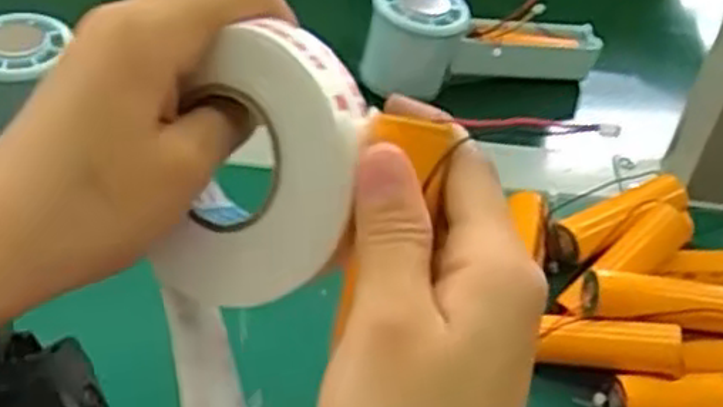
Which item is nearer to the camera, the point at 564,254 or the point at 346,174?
the point at 346,174

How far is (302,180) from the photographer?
0.254 metres

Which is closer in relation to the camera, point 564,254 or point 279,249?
point 279,249

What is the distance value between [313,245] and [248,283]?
0.98 inches

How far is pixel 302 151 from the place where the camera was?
0.253 m

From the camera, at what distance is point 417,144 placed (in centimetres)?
24.7

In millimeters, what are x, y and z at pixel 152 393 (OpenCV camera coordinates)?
(-89, 81, 396)

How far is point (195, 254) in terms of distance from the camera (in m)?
0.272

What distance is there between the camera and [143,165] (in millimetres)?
242

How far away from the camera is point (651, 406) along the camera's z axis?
410 millimetres

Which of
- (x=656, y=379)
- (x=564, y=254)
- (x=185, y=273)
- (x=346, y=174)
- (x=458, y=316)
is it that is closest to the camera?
(x=458, y=316)

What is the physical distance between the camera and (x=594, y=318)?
0.417 metres

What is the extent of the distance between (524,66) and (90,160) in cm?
39.1

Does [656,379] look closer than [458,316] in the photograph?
No

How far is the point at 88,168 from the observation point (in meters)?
0.240

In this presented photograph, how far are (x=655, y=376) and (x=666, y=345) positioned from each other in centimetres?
1.5

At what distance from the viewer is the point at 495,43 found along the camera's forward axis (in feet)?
1.849

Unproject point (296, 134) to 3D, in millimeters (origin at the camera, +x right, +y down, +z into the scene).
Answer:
(-18, -19, 254)

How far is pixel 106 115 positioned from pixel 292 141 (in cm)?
5.1

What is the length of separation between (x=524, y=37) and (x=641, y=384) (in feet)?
0.805

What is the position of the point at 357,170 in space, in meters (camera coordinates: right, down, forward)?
(-0.001, -0.009, 0.243)

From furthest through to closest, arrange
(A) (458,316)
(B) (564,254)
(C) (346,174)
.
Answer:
(B) (564,254) > (C) (346,174) > (A) (458,316)

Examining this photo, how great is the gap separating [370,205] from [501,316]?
4.5cm
